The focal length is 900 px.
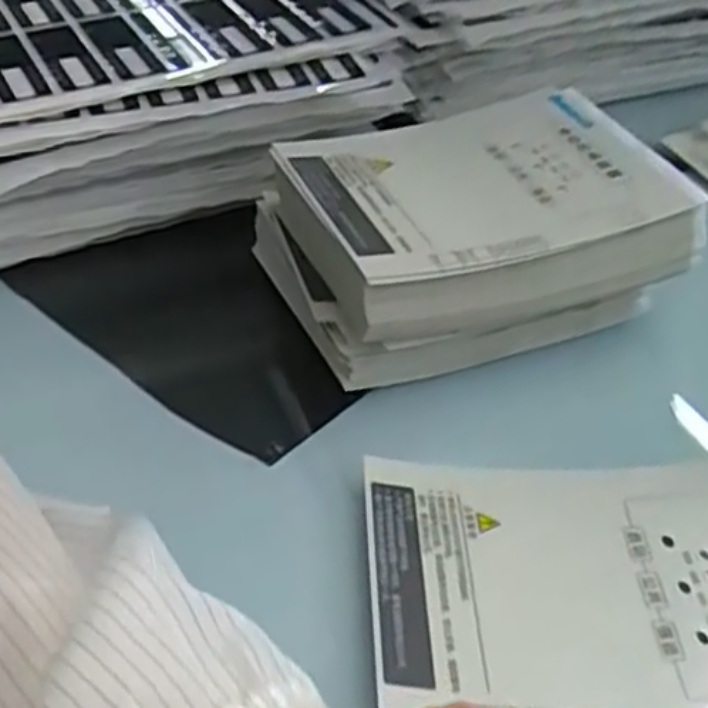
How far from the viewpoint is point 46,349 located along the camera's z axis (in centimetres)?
48.4

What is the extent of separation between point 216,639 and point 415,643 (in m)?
0.13

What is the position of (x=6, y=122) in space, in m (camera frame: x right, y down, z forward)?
(-0.180, -0.120, 0.461)

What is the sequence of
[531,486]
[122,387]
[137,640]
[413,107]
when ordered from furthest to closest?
[413,107] > [122,387] > [531,486] > [137,640]

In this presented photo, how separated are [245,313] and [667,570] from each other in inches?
12.30

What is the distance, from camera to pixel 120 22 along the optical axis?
1.792 feet

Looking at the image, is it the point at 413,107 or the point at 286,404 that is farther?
the point at 286,404

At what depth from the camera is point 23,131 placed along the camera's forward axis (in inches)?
18.22

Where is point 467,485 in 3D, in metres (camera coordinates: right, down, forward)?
(0.051, 0.060, 0.412)

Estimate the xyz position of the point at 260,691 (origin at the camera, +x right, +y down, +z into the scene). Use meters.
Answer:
(-0.025, 0.089, 0.234)

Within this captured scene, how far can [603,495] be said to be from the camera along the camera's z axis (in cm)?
41.0

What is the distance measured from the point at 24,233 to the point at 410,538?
0.30m

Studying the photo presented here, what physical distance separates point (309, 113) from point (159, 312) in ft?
0.51

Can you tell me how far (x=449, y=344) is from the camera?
46.2 centimetres

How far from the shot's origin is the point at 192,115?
0.49m

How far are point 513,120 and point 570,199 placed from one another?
0.285ft

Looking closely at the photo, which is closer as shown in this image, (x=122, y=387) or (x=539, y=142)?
(x=122, y=387)

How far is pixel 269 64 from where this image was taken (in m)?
0.52

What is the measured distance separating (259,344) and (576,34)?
11.53 inches

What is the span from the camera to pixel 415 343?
44.6cm

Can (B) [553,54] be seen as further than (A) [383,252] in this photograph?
Yes

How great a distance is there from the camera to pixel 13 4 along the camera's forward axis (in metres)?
0.57

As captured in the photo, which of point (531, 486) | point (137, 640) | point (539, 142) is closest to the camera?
point (137, 640)
